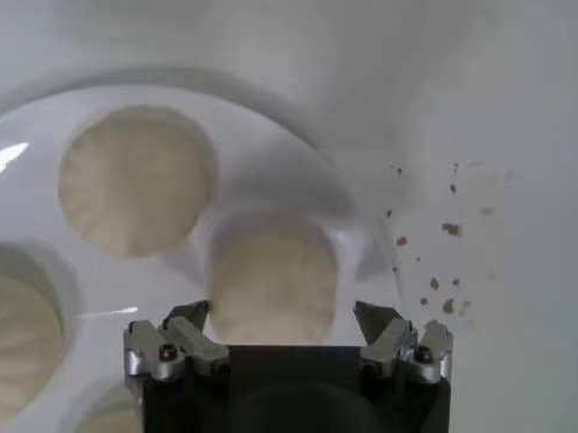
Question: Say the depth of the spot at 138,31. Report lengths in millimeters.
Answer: ~239 mm

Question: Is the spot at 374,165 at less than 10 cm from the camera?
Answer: no

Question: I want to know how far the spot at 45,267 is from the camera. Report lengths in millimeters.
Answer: ~221 mm

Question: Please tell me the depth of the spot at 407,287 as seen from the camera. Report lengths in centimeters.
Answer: ~28.0 cm

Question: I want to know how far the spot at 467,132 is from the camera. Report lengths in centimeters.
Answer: ~29.3 cm

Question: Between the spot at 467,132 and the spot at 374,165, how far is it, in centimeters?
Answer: ~7.9 cm

